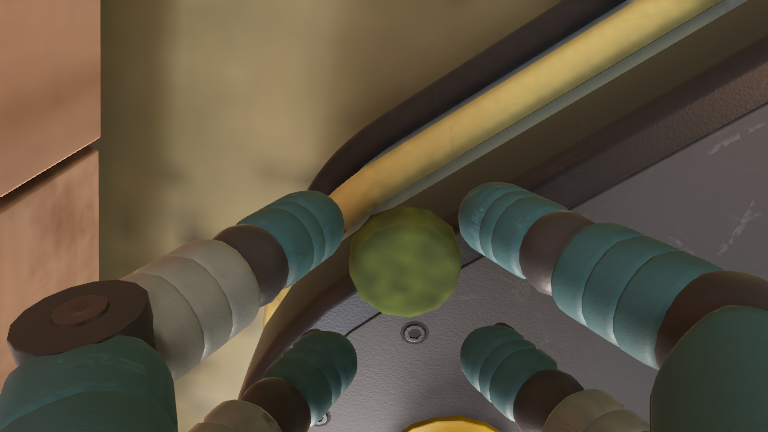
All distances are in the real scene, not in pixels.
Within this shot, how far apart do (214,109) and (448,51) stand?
0.168m

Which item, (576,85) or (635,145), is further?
(576,85)

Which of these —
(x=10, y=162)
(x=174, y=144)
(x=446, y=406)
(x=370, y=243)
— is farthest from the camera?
(x=174, y=144)

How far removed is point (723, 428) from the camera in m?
0.052

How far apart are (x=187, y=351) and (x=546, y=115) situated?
16.6 cm

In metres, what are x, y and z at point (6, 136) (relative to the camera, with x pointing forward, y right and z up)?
(0.201, -0.139, 0.029)

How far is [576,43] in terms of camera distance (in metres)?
0.207

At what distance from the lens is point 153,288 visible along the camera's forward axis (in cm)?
8.1

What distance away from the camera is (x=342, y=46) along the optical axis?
0.366 m

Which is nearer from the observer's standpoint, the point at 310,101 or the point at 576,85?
the point at 576,85

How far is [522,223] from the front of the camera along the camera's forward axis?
10.1cm

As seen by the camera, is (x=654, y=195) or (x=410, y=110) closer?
(x=654, y=195)

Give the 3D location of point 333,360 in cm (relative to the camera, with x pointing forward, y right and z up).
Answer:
(12.5, -1.2, -3.3)

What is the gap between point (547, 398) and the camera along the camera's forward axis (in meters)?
0.110

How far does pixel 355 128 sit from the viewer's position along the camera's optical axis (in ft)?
1.279

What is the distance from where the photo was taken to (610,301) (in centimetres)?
8.2

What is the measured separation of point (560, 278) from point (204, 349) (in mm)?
59

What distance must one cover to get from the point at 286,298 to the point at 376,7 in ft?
0.770

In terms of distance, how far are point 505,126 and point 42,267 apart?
0.212 m

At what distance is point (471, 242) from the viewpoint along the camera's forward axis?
0.113 meters

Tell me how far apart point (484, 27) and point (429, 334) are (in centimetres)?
25.9

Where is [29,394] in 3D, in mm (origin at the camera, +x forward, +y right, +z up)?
(60, -39, -20)

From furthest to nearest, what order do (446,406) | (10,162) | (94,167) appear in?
(94,167)
(10,162)
(446,406)
